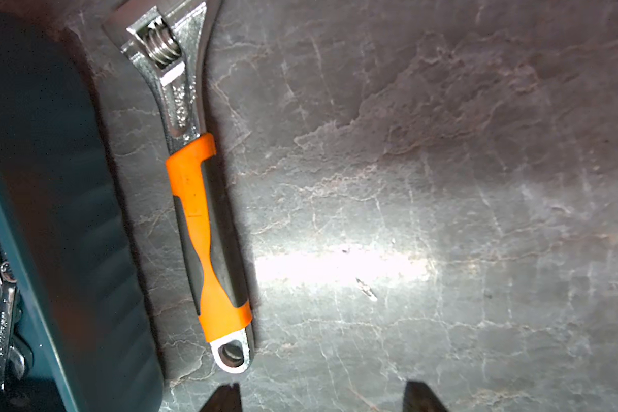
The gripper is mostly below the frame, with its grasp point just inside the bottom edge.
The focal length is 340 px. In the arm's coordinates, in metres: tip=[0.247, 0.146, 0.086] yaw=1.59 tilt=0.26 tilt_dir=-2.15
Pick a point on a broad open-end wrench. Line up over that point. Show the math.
Broad open-end wrench: pixel (159, 27)
Spot straight below the gripper: (354, 270)
Offset right in the image: about -0.081 m
Offset up in the image: about 0.101 m
Image right, in the arm's axes = (cos(yaw), sin(yaw)) = (cos(1.59), sin(1.59)) = (-0.019, 1.000)
Image up, in the arm's axes = (-sin(yaw), cos(yaw)) = (-1.000, -0.019)
Move = offset right * image right + offset up * image up = -0.081 * (-0.019, 1.000) + 0.101 * (-1.000, -0.019) = (-0.099, -0.083) m
Target = tip + move = (0.247, 0.146) + (-0.099, -0.083) = (0.148, 0.063) m
Distance to move = sqrt((-0.099)^2 + (-0.083)^2) = 0.129 m
Lined up already (within 0.02 m)? 0.129 >= 0.02, so no
